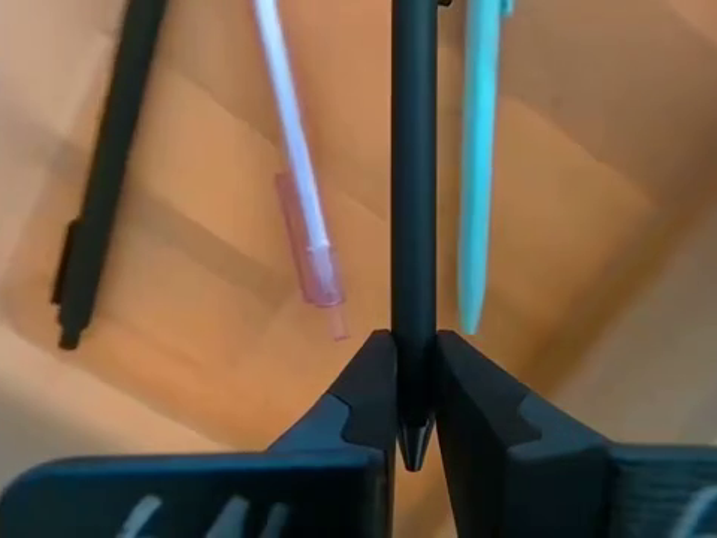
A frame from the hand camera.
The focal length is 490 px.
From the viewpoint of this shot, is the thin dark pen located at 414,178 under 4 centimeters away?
No.

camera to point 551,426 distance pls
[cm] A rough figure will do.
Roughly 6 centimeters from the viewpoint.

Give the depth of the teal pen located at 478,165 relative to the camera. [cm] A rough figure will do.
14 centimeters or so.

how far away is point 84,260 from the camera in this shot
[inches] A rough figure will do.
Looks like 6 inches.

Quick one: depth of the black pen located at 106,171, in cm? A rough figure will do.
15 centimeters or so.

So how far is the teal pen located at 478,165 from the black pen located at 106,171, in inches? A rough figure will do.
My estimate is 4 inches.

